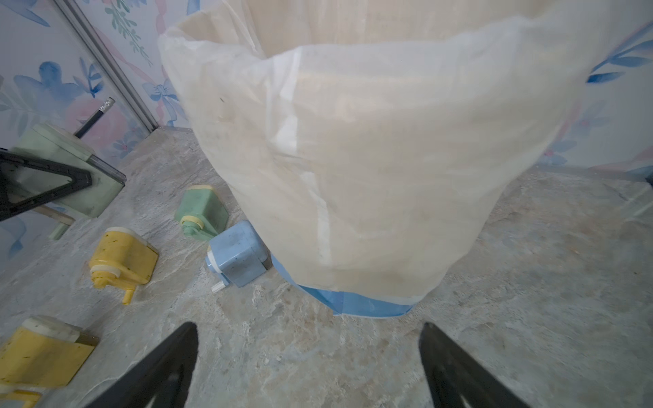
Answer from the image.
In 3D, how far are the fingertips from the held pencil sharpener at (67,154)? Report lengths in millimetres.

The fingertips are 310 millimetres from the held pencil sharpener at (67,154).

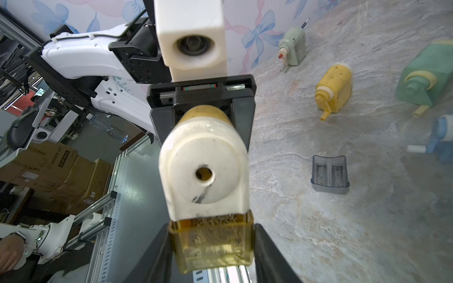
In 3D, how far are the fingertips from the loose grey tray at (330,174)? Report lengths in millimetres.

The fingertips are 320 millimetres from the loose grey tray at (330,174).

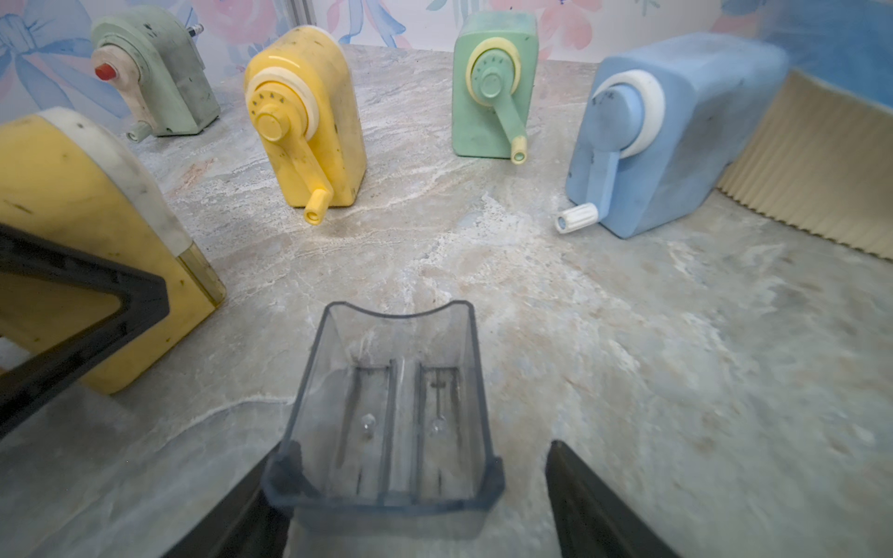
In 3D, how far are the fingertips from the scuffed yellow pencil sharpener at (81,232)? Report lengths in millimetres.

The fingertips are 135 millimetres from the scuffed yellow pencil sharpener at (81,232).

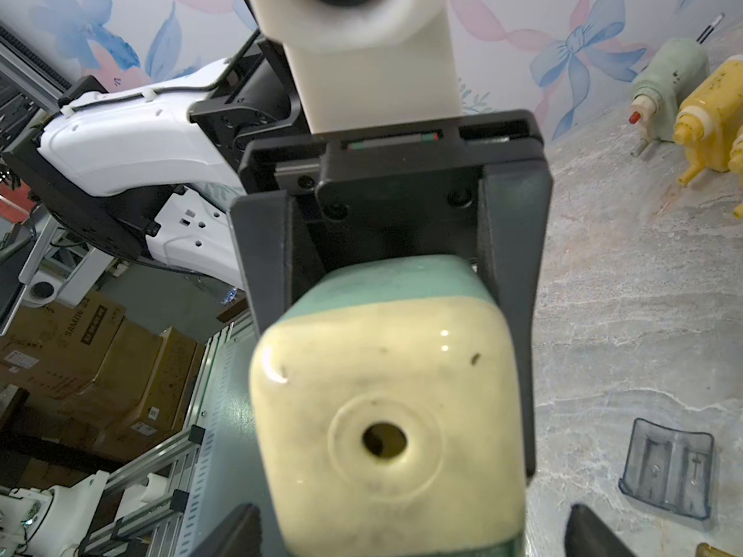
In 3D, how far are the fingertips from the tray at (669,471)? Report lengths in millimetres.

The fingertips are 312 millimetres from the tray at (669,471).

